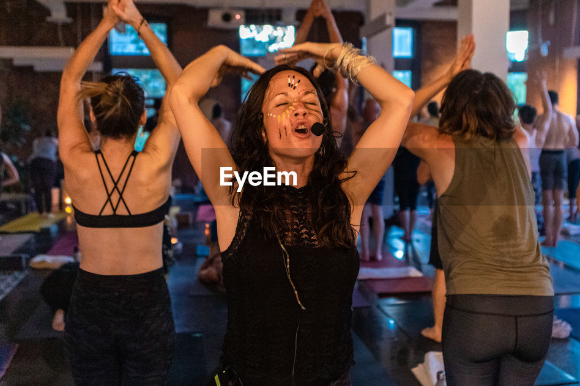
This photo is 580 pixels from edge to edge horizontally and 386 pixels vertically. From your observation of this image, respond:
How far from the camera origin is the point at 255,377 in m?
1.34

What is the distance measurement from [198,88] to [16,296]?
4281mm

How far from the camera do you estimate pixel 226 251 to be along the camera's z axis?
137 cm

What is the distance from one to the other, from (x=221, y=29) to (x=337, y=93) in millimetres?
8813

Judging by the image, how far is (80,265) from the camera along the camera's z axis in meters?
2.00

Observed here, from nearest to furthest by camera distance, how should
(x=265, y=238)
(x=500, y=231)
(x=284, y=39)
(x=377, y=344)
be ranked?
1. (x=265, y=238)
2. (x=500, y=231)
3. (x=377, y=344)
4. (x=284, y=39)

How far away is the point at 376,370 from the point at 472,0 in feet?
8.65

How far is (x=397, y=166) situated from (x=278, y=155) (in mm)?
5342

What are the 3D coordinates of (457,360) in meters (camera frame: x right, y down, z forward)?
(0.55, 0.55, 1.80)

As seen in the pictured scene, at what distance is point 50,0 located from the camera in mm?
9665

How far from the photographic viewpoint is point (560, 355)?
3.64 metres

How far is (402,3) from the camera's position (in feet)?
34.9

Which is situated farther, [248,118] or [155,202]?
[155,202]

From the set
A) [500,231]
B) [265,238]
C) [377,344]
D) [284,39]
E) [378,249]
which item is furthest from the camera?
[284,39]

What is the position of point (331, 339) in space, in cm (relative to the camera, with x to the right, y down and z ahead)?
(10, 35, 135)

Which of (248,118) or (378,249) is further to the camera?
(378,249)

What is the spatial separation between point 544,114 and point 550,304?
308 cm

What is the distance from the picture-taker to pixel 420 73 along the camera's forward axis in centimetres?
1265

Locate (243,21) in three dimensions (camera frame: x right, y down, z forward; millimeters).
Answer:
(-783, -2937, 9439)

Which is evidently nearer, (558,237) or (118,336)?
(118,336)

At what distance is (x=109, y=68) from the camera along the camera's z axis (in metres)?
11.1

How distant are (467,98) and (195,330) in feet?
9.69

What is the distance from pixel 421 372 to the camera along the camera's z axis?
3.31 metres
